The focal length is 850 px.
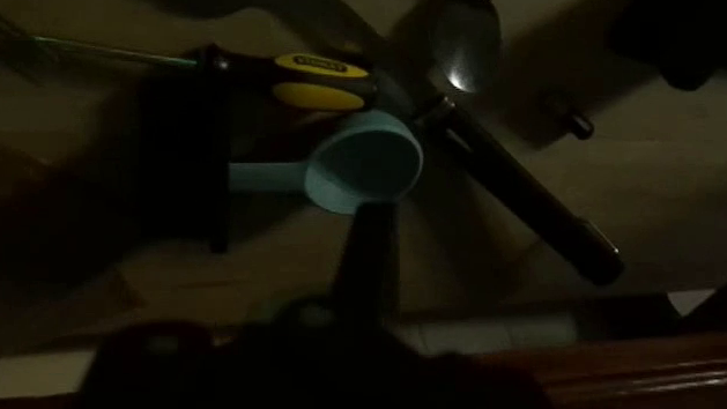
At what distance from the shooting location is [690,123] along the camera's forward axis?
0.594 metres

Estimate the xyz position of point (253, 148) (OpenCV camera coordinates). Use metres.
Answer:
(-0.059, -0.032, 0.476)

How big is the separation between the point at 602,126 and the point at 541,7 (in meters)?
0.128

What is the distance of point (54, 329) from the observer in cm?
59.2

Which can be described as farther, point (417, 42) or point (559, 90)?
point (559, 90)

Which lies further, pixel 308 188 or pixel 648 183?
pixel 648 183

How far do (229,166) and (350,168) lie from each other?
3.06 inches

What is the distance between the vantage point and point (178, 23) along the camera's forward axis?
1.432ft

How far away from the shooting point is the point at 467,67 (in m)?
0.477

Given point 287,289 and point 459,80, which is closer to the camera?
point 459,80

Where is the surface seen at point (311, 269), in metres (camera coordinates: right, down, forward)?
(-0.035, 0.045, 0.612)

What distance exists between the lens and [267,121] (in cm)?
47.3

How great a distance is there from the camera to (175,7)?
0.428 m

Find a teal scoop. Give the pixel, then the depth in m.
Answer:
(365, 163), 0.508 m

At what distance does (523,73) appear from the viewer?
1.695 ft

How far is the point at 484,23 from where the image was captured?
18.18 inches

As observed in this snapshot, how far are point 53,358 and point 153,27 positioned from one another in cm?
28.3

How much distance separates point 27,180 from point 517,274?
0.370m

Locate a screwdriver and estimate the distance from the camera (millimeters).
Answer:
(317, 77), 453 millimeters
